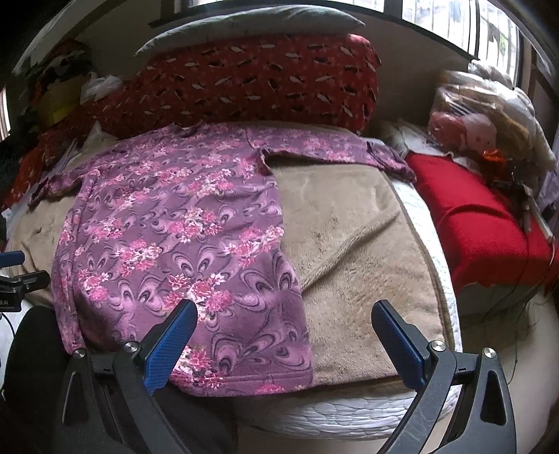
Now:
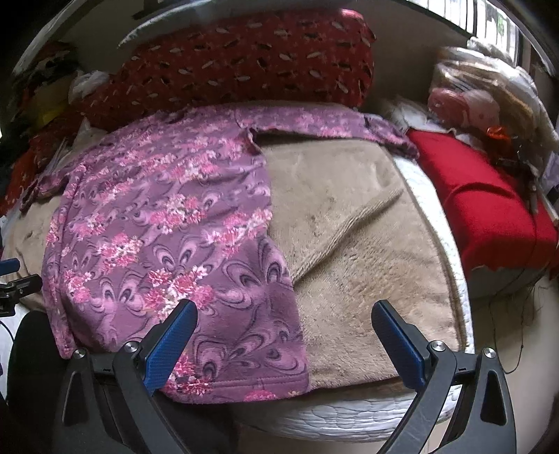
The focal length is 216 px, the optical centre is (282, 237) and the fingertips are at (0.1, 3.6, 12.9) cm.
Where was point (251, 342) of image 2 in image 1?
[264, 341]
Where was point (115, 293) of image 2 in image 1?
[134, 293]
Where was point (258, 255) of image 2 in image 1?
[272, 265]
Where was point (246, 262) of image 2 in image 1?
[261, 271]
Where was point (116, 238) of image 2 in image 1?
[135, 243]
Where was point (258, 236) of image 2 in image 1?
[273, 249]
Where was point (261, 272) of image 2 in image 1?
[274, 280]
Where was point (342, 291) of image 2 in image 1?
[343, 299]
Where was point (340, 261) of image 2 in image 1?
[341, 274]
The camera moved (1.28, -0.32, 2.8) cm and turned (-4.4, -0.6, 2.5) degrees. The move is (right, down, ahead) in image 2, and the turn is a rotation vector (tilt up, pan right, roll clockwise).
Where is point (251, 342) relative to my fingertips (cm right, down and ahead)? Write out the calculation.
In image 1: (264, 341)
Lens distortion: small
With the camera's turn undone = (264, 341) rotated by (4.4, 0.6, -2.5) degrees = (271, 322)
Shift in x = 271 − 251 = 20 px
Pixels from centre = 271 − 282 = -11 px
Depth = (focal length × move right − pixels from centre × move ahead) / shift = (216 × 1.28 − (-11) × 2.8) / 20 = (276.48 − (-30.8)) / 20 = 307.28 / 20 = 15.4 cm
Right of the camera ≈ -2.4 cm
Down from the camera ≈ 8.2 cm
Offset = (right, down, depth) − fingertips = (-2.4, 8.2, 15.4) − (0.1, 3.6, 12.9) = (-2.5, 4.6, 2.5) cm
Would closing now pinch that exact spot? no
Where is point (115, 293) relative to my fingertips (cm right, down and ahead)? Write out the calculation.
In image 1: (134, 293)
Lens distortion: too large to triangulate
Estimated depth ≈ 15.9 cm
Right of the camera ≈ -16.4 cm
Down from the camera ≈ 5.4 cm
Offset = (right, down, depth) − fingertips = (-16.4, 5.4, 15.9) − (0.1, 3.6, 12.9) = (-16.5, 1.8, 3.0) cm
Would closing now pinch that exact spot? no
